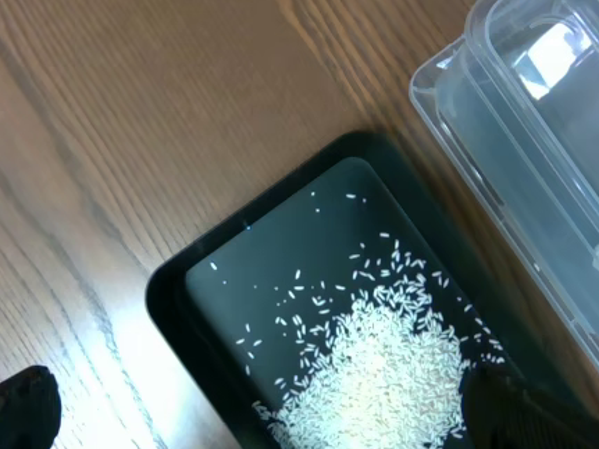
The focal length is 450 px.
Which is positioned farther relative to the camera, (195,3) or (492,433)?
(195,3)

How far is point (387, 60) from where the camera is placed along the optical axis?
331 mm

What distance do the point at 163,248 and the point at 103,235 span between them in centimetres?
4.6

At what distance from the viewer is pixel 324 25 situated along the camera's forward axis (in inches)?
12.99

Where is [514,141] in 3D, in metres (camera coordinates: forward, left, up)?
(0.303, -0.137, 0.053)

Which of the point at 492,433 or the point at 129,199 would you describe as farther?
the point at 129,199

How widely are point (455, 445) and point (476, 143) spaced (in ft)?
0.688

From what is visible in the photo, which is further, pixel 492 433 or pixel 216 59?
pixel 216 59

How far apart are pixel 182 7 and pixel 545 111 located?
0.270 metres

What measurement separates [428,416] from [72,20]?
38.8 centimetres

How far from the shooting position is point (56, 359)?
0.317 metres

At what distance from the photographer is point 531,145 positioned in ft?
0.978

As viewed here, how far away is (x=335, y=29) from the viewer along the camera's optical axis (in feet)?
1.083

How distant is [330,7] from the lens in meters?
0.330

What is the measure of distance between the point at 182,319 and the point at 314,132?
164mm

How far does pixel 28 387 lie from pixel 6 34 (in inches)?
13.66

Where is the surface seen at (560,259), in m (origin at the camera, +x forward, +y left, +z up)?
(0.324, -0.177, -0.024)

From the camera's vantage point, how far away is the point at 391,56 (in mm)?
331

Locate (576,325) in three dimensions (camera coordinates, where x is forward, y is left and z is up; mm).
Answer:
(327, -189, -70)

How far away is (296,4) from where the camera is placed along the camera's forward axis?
0.330 m

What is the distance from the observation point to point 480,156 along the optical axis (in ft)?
1.066
